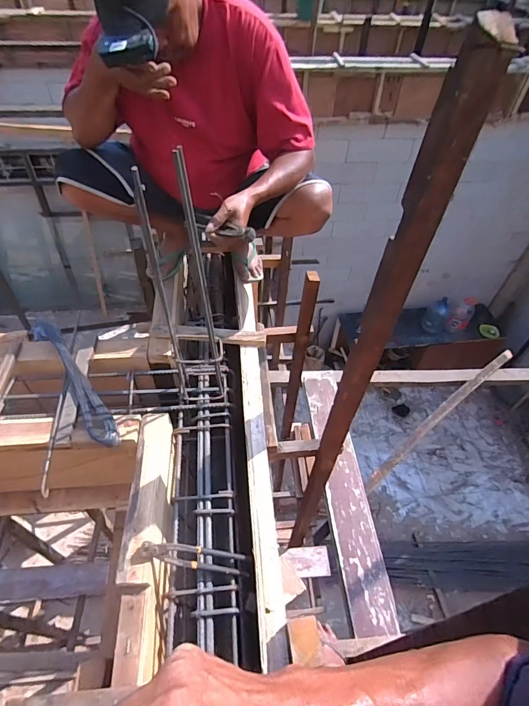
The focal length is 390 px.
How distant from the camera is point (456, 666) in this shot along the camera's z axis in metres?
0.311

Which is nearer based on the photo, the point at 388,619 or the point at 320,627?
the point at 320,627

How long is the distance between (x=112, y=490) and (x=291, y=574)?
1.241 m

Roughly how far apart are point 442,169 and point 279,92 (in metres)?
0.467

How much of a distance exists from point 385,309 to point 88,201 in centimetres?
81.6

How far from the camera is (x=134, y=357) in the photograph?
109.1cm

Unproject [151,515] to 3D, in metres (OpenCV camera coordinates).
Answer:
(-0.233, 0.336, 0.811)

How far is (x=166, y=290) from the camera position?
4.224 feet

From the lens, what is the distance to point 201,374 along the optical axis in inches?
42.09

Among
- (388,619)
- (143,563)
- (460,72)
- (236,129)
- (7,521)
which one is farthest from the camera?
(7,521)

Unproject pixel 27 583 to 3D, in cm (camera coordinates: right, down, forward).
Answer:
(-116.1, 112.8, 191.7)

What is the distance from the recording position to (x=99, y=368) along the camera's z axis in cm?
106.9

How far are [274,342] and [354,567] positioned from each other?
4.897 ft

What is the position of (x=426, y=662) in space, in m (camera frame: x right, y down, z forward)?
(0.130, 0.249, 0.314)

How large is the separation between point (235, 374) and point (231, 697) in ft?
2.900

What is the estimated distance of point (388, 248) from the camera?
2.611 feet

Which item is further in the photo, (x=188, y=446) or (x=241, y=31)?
(x=188, y=446)

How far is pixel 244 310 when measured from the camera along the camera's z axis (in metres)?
1.193

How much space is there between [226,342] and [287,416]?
142.1 centimetres

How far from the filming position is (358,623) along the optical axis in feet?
6.053

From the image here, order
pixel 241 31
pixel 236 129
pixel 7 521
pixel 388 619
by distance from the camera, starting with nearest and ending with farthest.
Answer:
1. pixel 241 31
2. pixel 236 129
3. pixel 388 619
4. pixel 7 521

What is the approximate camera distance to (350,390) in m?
1.098

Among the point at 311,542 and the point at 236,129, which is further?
the point at 311,542
